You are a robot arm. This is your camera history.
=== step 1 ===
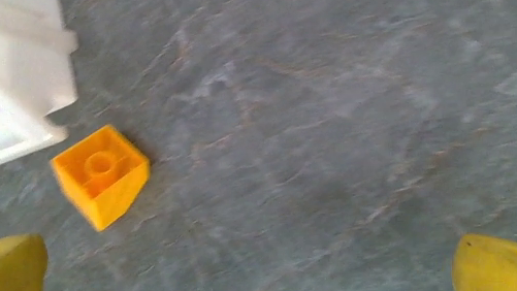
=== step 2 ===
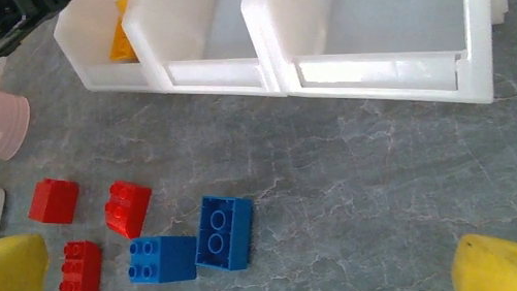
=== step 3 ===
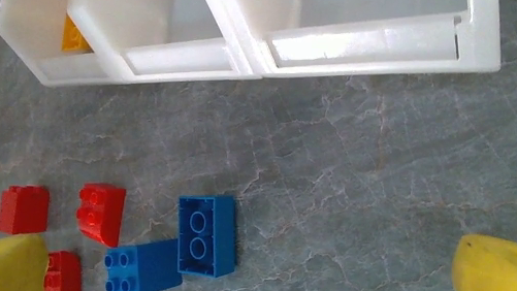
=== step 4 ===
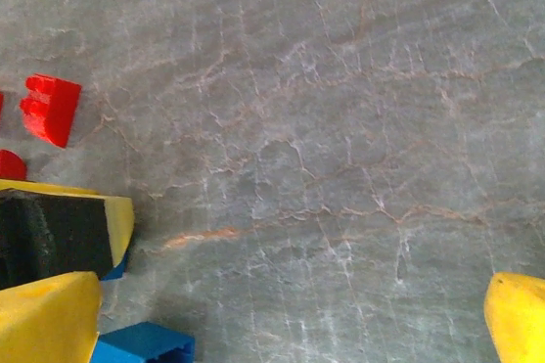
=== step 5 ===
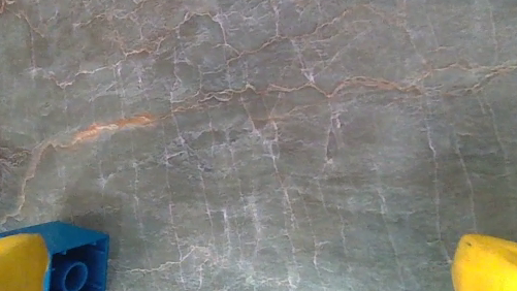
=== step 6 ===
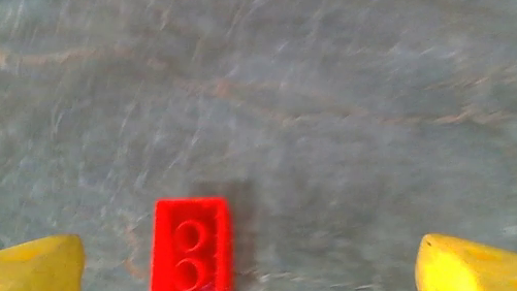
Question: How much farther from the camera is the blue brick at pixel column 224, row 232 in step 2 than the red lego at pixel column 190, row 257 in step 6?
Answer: 109mm

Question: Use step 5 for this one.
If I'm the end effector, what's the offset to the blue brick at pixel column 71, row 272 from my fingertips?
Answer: left by 79mm, down by 71mm, forward by 57mm

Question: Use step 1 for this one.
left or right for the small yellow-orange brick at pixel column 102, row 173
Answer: left

